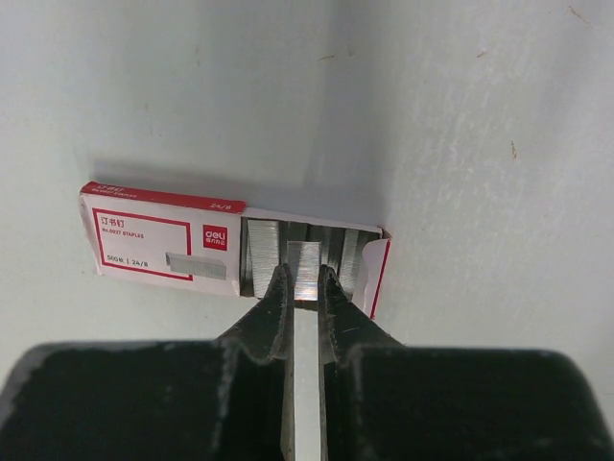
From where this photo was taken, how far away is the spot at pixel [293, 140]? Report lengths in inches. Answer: 5.4 in
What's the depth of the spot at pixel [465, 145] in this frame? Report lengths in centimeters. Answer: 12.6 cm
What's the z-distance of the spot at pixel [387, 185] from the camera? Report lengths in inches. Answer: 5.4 in
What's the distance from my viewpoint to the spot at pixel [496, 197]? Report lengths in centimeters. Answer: 13.1 cm
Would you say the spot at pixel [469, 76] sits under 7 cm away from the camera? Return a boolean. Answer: False
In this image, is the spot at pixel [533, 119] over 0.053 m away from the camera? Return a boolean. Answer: True
